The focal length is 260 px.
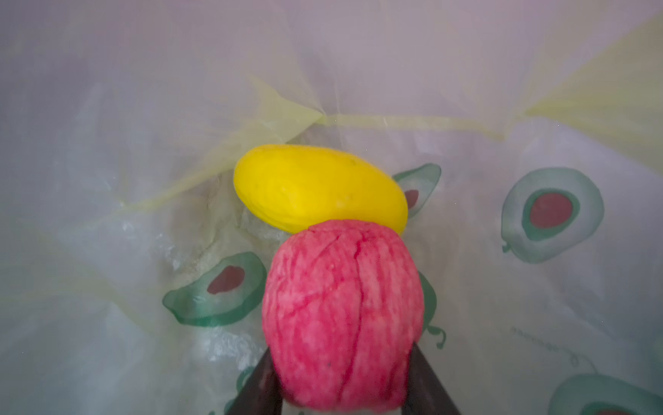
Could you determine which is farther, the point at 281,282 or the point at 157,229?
the point at 157,229

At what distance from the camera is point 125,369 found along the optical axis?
0.486 feet

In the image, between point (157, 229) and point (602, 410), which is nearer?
point (602, 410)

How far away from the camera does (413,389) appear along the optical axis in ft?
0.237

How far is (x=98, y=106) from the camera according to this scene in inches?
10.90

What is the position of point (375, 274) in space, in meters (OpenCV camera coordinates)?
(0.015, 0.020, 0.083)

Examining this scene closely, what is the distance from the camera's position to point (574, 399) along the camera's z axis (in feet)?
0.438

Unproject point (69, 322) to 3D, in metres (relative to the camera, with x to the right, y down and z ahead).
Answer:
(-0.161, 0.066, 0.163)

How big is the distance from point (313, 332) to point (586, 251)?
21.2 cm

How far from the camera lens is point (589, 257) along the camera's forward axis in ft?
0.569

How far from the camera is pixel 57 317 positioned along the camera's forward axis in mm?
164

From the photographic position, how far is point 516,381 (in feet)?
0.454

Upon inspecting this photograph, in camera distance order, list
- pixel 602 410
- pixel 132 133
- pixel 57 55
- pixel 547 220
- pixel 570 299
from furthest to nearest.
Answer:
pixel 57 55
pixel 132 133
pixel 547 220
pixel 570 299
pixel 602 410

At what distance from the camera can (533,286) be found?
0.541 feet

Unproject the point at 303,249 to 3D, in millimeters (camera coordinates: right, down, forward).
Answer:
(-10, 14, 88)

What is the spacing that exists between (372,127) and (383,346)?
20.0 centimetres

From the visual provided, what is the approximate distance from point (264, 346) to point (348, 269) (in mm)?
102

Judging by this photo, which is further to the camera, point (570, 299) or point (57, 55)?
point (57, 55)

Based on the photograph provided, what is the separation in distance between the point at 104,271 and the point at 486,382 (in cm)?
24.9

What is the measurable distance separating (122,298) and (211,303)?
5.8cm

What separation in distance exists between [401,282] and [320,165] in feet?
0.262

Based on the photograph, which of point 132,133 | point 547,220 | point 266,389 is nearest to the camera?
point 266,389

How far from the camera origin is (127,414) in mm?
138
